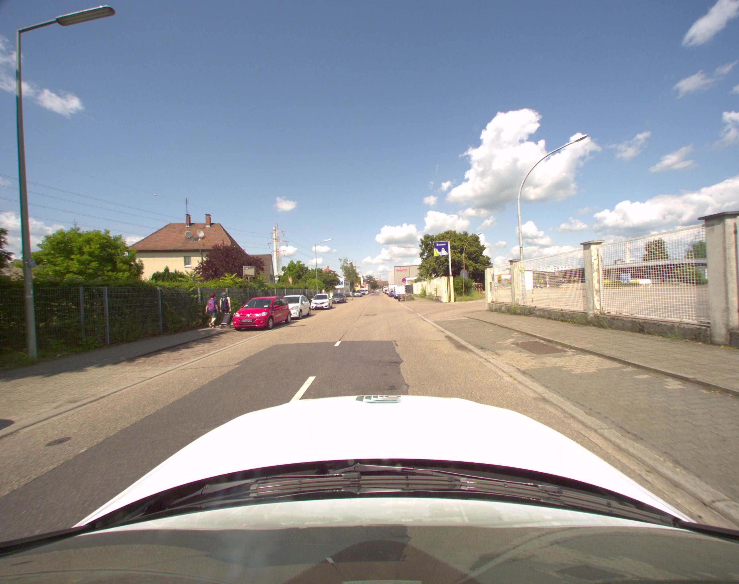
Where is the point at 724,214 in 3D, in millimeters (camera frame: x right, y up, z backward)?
(6180, 1324, -4890)

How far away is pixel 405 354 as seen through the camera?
6.76 m

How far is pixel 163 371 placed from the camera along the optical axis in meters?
6.27

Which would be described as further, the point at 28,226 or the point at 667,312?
the point at 28,226

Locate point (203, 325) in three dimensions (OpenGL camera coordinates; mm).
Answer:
(-8623, -1726, -13930)

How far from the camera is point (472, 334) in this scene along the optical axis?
877cm

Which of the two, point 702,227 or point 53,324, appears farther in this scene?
point 53,324

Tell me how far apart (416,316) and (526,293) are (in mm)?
5637

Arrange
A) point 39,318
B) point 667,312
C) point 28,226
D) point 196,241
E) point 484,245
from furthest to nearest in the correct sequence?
point 484,245, point 196,241, point 39,318, point 28,226, point 667,312

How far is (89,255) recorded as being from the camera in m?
22.9

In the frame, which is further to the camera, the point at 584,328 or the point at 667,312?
the point at 584,328

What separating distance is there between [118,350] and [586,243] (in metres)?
14.5

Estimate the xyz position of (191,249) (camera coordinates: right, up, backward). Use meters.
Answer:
(-21.17, 4.61, -31.98)

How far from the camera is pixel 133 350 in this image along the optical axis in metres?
8.52

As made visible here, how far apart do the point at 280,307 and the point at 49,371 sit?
791 centimetres

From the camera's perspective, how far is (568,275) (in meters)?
9.18

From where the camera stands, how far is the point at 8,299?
8.21 metres

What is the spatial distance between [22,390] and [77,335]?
4.21 metres

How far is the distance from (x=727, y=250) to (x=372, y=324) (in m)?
10.3

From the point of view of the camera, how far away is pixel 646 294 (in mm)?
6505

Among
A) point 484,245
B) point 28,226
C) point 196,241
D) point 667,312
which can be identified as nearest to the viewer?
point 667,312

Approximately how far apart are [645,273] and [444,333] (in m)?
5.29

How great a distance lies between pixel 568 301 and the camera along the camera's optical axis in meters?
9.24
